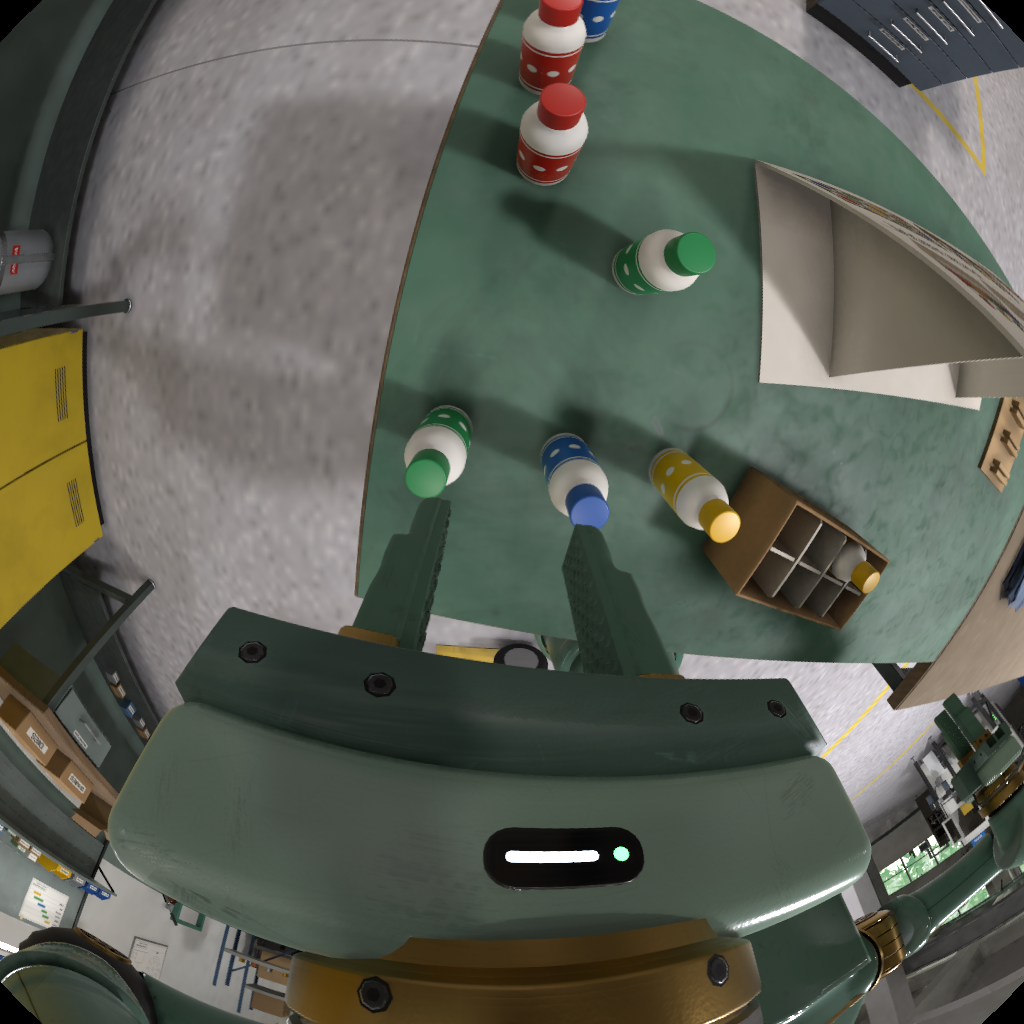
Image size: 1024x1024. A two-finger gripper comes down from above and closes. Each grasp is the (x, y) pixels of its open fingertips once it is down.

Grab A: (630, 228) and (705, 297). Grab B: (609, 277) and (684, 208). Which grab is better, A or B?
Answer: A

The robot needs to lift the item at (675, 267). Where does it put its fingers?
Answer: [[648, 215], [684, 307]]

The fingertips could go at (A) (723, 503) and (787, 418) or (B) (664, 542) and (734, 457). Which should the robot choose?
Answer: B

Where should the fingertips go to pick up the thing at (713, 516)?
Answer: [[677, 535], [729, 471]]

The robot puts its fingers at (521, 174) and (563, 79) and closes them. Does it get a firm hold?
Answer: Yes

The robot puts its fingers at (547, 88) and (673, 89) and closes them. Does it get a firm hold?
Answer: No

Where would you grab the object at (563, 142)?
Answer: [[515, 78], [593, 178]]

